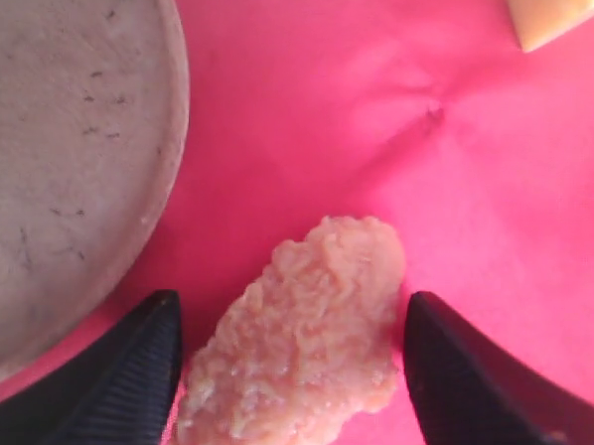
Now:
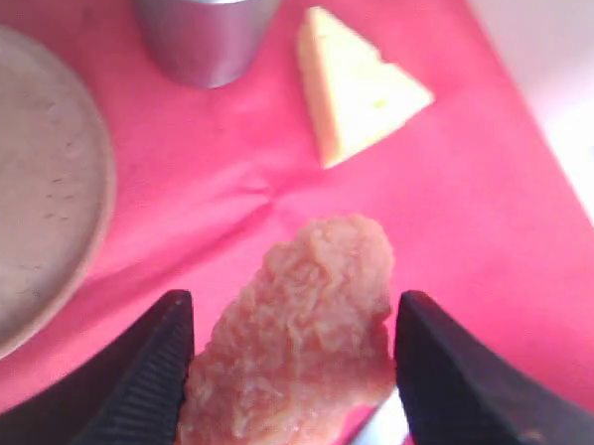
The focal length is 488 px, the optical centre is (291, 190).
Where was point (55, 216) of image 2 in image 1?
[98, 132]
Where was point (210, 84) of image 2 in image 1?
out of view
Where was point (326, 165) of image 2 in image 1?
[528, 45]
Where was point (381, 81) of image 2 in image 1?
out of view
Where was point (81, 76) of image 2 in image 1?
out of view
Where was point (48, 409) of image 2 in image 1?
on the gripper
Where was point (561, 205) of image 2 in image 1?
out of view
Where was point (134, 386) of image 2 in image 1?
on the gripper
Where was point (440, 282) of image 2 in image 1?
out of view
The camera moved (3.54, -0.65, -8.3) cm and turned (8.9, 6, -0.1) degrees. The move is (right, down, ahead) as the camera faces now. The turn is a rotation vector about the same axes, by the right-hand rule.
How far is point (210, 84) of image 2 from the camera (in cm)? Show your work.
Same point in image 1: out of view, so can't triangulate
Depth ≈ 23.1 cm
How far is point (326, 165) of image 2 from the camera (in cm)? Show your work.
Same point in image 1: (528, 45)
Lens distortion: small
Without the rotation = (528, 45) rotated by (-8.9, -6, 0.1) degrees = (461, 129)
Parallax in x = 461 - 326 = 135 px
Pixels from centre = 461 - 291 = 170 px
Depth = (focal length * move right - pixels from centre * move ahead) / parallax = (488 * 3.54 - 170 * (-8.3)) / 135 = (1727.52 - (-1411)) / 135 = 3138.52 / 135 = 23.2 cm
